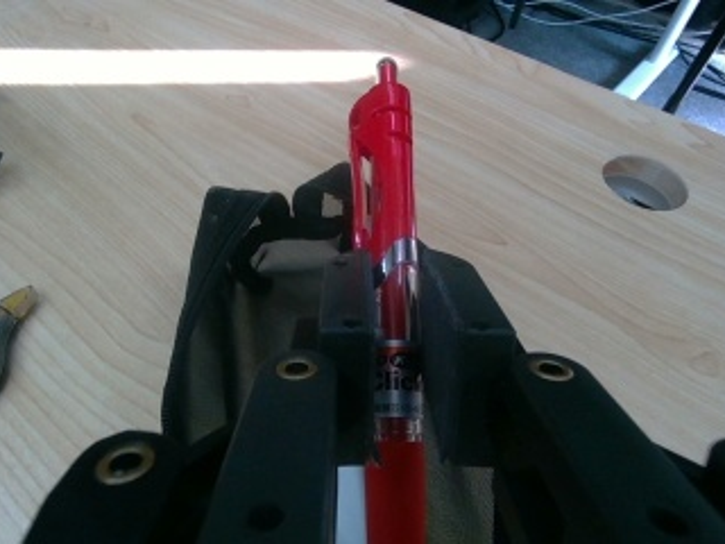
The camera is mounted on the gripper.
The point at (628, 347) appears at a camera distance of 23.1 cm.
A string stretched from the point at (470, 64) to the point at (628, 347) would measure 24.8 cm.
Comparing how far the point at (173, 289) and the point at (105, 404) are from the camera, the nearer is the point at (105, 404).
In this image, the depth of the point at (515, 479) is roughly 7.1 cm.
